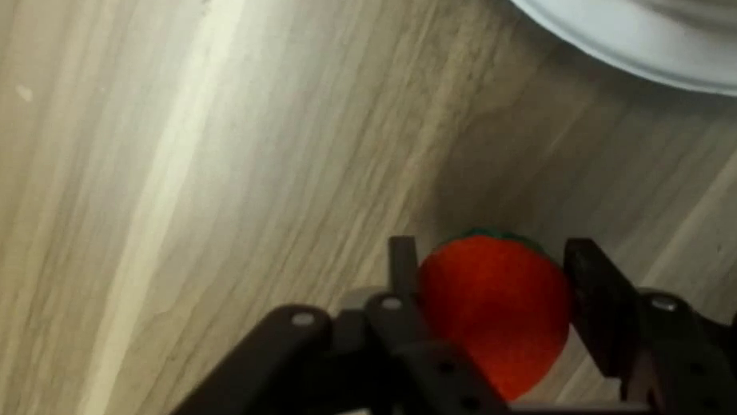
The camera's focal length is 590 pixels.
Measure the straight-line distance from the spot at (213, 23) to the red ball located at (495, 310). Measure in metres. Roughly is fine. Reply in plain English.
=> It comes to 0.12 m.
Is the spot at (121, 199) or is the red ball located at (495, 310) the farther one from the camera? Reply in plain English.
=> The spot at (121, 199) is the more distant one.
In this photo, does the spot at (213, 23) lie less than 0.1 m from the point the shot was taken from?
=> nope
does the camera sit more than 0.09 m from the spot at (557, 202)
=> yep
